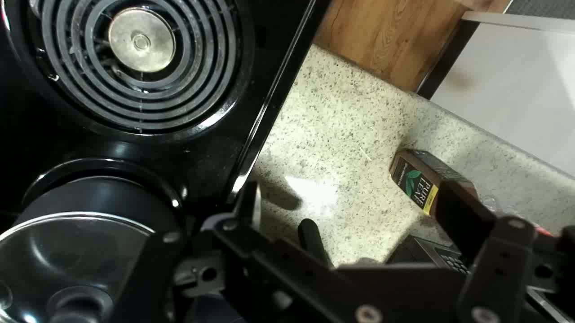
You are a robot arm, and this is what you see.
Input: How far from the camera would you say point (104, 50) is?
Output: 32.8 cm
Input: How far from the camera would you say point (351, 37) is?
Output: 114.5 cm
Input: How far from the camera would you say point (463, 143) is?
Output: 56.2 cm
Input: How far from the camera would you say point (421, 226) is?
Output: 63.0 cm
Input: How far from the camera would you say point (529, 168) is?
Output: 62.6 cm
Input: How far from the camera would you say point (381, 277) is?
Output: 9.2 cm
